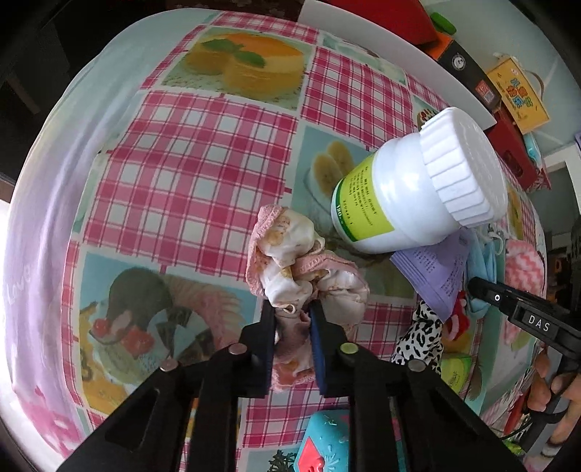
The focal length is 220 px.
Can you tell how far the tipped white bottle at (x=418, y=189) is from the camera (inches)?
Around 3.0 inches
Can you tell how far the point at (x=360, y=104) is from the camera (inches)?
Around 6.7 inches
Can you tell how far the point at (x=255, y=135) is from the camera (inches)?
Around 5.5 inches
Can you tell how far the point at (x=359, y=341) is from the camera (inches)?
Around 5.7 inches
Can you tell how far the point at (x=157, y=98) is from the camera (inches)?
Around 4.7 inches
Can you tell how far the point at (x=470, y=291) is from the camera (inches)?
Around 6.2 inches
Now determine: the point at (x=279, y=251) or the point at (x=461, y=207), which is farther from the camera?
The point at (x=279, y=251)
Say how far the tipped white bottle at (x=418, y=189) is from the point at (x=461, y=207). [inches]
Around 0.8 inches
